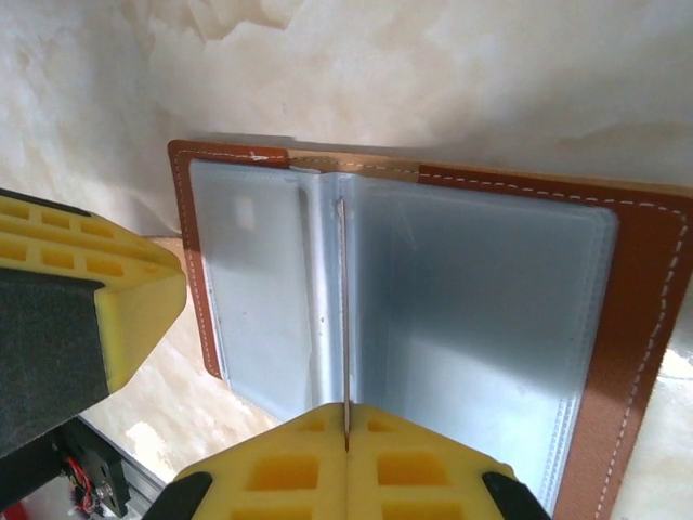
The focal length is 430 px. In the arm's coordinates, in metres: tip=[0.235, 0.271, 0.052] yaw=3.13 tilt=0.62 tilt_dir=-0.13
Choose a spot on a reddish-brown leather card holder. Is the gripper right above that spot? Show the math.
Reddish-brown leather card holder: pixel (638, 358)
Where the gripper would land: (422, 350)
Error right in the image ≈ 0.049 m
Error up in the image ≈ 0.016 m
Image right, in the arm's axes = (cos(yaw), sin(yaw)) = (cos(3.13), sin(3.13)) = (-1.000, 0.012)
Image up, in the arm's axes = (-sin(yaw), cos(yaw)) = (-0.012, -1.000)
Move = error right × image right + error up × image up = 0.049 × (-1.000, 0.012) + 0.016 × (-0.012, -1.000) = (-0.049, -0.015) m
Goal = tip + move = (0.235, 0.271) + (-0.049, -0.015) = (0.186, 0.256) m
Distance to move = √((-0.049)² + (-0.015)²) = 0.051 m
Lined up (within 0.02 m)? 0.051 ≥ 0.02, so no
